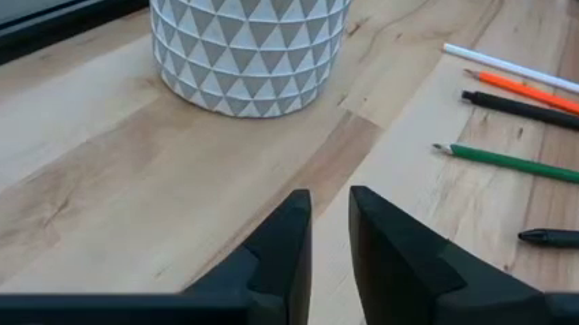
- Working leftmost-first in the camera view, which should be grasped before the other, the black pen at (563, 119) or the green pencil at (456, 150)? Format: JSON
- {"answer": "the green pencil"}
- If the gripper's shell got scuffed by the black pen at (563, 119), which side, left or right in the camera's view, would the scuff most likely be on? Format: JSON
- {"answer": "right"}
- Moving the green pencil at (456, 150) away from the photo's centre by pulling: which side is the puller on, right or left? Format: JSON
- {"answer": "right"}
